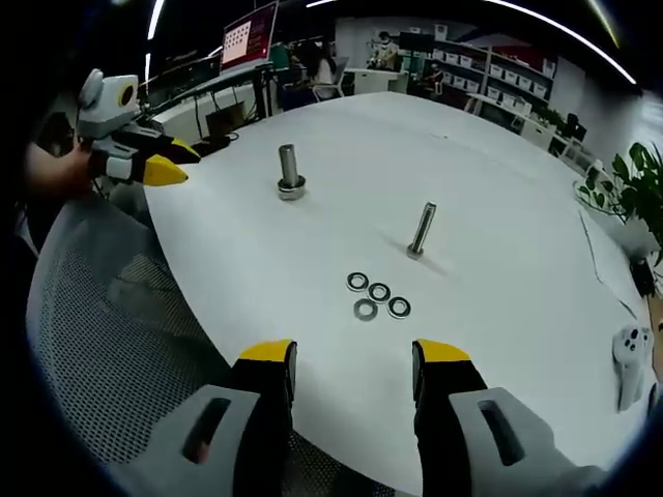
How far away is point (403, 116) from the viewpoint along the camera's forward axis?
562 mm

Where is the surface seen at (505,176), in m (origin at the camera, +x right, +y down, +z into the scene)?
(0.330, -0.145, 0.347)

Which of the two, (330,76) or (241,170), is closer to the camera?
(241,170)

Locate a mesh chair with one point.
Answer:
(115,343)

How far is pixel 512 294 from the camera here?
0.175 meters

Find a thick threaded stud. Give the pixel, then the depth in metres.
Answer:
(288, 172), 0.245 metres

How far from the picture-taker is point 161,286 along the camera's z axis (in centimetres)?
17.7

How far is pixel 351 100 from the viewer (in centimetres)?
70.7

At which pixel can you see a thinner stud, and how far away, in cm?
[422, 230], 18.5 cm

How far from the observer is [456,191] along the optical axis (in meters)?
0.292

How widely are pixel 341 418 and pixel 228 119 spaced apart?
7.697 feet

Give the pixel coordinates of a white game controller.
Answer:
[629, 357]

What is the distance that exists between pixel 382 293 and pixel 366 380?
0.248 ft

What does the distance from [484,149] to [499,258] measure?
391 mm

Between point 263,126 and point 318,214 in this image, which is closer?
point 318,214

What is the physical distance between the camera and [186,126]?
1.485 meters

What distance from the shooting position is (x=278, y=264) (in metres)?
0.203

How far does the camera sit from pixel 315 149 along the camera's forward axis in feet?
1.225

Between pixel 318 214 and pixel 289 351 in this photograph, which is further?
pixel 318 214

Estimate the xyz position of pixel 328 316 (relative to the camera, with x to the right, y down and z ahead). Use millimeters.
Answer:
(-13, 56, 169)

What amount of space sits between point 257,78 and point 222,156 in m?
0.532
